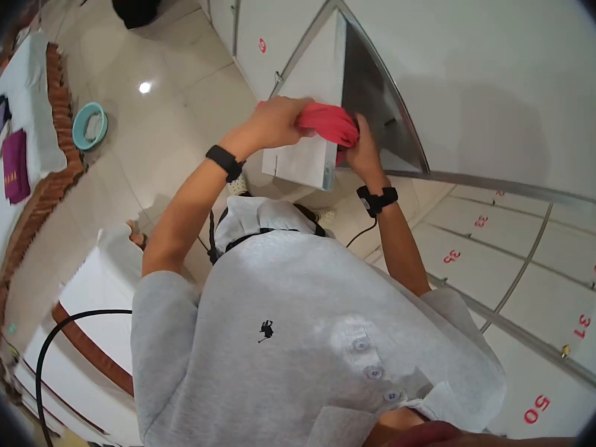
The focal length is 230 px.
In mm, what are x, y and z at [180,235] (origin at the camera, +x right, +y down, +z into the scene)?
(-161, 18, 283)

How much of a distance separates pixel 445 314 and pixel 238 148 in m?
0.393

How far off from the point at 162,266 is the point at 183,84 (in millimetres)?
1280

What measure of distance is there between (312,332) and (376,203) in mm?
295

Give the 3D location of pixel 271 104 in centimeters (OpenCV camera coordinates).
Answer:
(-4.4, -19.4, 33.6)

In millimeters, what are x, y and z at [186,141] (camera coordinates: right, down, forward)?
(-686, -493, 1215)

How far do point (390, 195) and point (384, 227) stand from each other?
6.5 cm

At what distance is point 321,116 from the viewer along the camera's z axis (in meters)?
0.326

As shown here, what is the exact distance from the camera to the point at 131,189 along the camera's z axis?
1157mm

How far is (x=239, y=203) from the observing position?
487 millimetres

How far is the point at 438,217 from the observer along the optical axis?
157.3 cm

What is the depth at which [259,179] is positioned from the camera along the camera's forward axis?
1.373 metres

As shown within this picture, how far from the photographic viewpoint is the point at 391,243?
409 mm

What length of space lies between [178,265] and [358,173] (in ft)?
1.154

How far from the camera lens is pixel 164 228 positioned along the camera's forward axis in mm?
277

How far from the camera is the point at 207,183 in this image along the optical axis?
0.967 ft

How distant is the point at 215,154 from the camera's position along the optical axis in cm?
31.6
